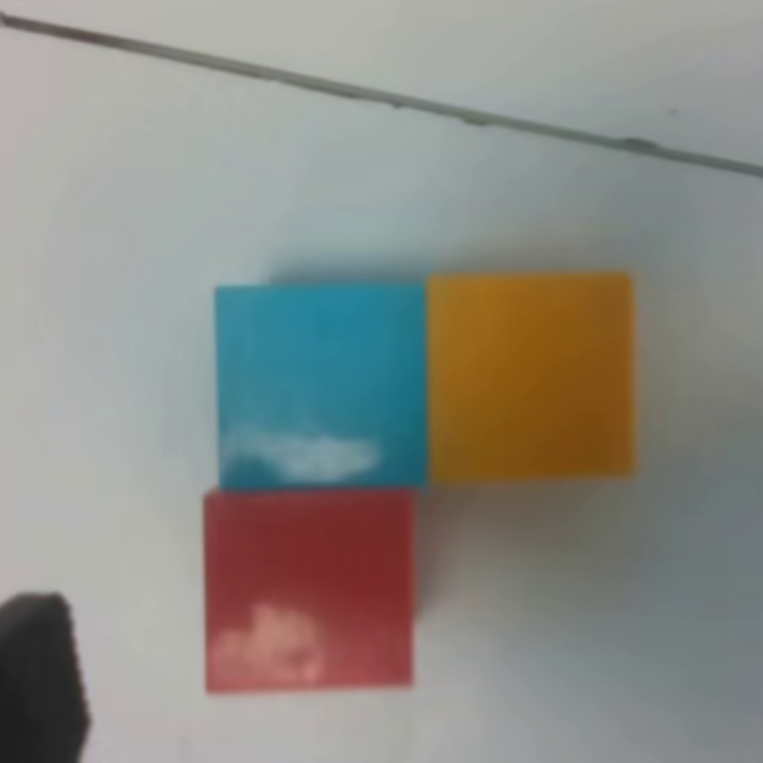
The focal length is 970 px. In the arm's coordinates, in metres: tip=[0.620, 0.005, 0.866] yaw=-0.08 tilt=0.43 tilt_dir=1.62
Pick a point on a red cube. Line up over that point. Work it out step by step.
Red cube: at (309, 590)
Where the gripper would land: (448, 525)
Gap right in the picture ≈ -0.027 m
Gap up in the picture ≈ -0.007 m
Picture right, in the arm's axes = (cos(yaw), sin(yaw)) = (cos(-0.08), sin(-0.08)) = (0.997, -0.080)
Picture up, in the arm's axes = (-sin(yaw), cos(yaw)) = (0.080, 0.997)
Move = gap right × picture right + gap up × picture up = -0.027 × (0.997, -0.080) + (-0.007) × (0.080, 0.997) = (-0.027, -0.005) m
New position = tip + move = (0.620, 0.005) + (-0.027, -0.005) = (0.593, 0.000) m
Distance to move = √((-0.027)² + (-0.005)²) = 0.027 m
Lined up before the move (within 0.02 m)? 0.027 ≥ 0.02, so no
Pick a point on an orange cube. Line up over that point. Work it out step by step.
Orange cube: at (533, 377)
Where the gripper would land: (448, 525)
Gap right in the picture ≈ 0.015 m
Gap up in the picture ≈ 0.032 m
Picture right, in the arm's axes = (cos(yaw), sin(yaw)) = (cos(-0.08), sin(-0.08)) = (0.997, -0.080)
Picture up, in the arm's axes = (-sin(yaw), cos(yaw)) = (0.080, 0.997)
Move = gap right × picture right + gap up × picture up = 0.015 × (0.997, -0.080) + 0.032 × (0.080, 0.997) = (0.018, 0.031) m
New position = tip + move = (0.620, 0.005) + (0.018, 0.031) = (0.638, 0.036) m
Distance to move = √(0.018² + 0.031²) = 0.036 m
Lined up before the move (within 0.02 m)? 0.036 ≥ 0.02, so no
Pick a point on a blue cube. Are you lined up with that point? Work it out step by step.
Blue cube: at (323, 387)
Where the gripper would land: (448, 525)
Gap right in the picture ≈ -0.024 m
Gap up in the picture ≈ 0.031 m
Picture right, in the arm's axes = (cos(yaw), sin(yaw)) = (cos(-0.08), sin(-0.08)) = (0.997, -0.080)
Picture up, in the arm's axes = (-sin(yaw), cos(yaw)) = (0.080, 0.997)
Move = gap right × picture right + gap up × picture up = -0.024 × (0.997, -0.080) + 0.031 × (0.080, 0.997) = (-0.021, 0.033) m
New position = tip + move = (0.620, 0.005) + (-0.021, 0.033) = (0.599, 0.038) m
Distance to move = √((-0.021)² + 0.033²) = 0.039 m
Lined up (within 0.02 m)? 0.039 ≥ 0.02, so no
